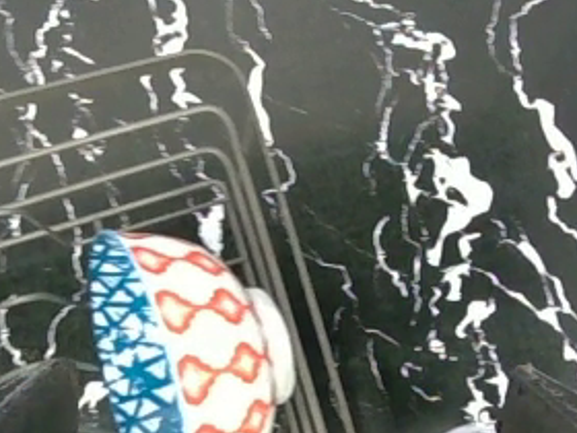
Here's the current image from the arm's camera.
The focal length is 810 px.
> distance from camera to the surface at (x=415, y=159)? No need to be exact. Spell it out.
four hundred twelve millimetres
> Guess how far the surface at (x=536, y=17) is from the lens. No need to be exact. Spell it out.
four hundred twenty-nine millimetres
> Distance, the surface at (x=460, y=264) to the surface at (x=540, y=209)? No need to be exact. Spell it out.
fifty millimetres
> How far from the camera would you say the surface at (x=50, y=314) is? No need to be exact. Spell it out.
three hundred ninety-nine millimetres
